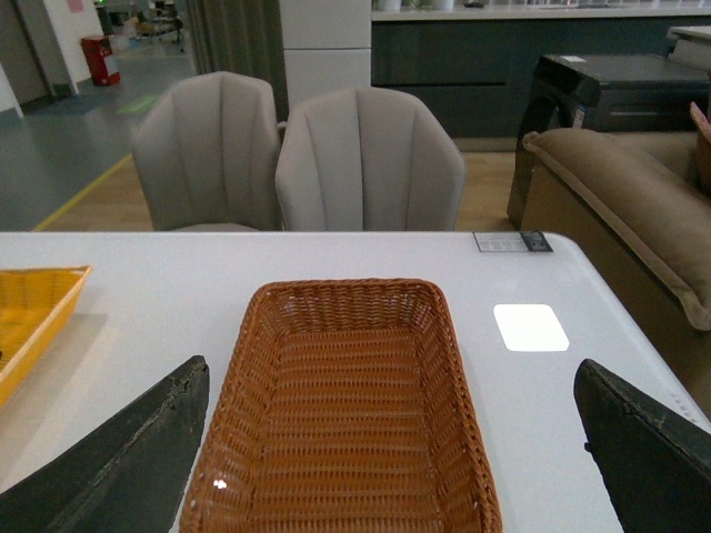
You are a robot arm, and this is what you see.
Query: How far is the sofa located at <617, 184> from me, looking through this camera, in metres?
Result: 1.155 m.
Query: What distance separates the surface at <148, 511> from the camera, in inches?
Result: 3.0 in.
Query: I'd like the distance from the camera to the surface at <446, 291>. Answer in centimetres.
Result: 68.0 cm.
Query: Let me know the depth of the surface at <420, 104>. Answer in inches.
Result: 41.6 in.
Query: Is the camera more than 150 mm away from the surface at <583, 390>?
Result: Nope.
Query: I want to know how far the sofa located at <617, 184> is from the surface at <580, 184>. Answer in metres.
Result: 0.123 m.
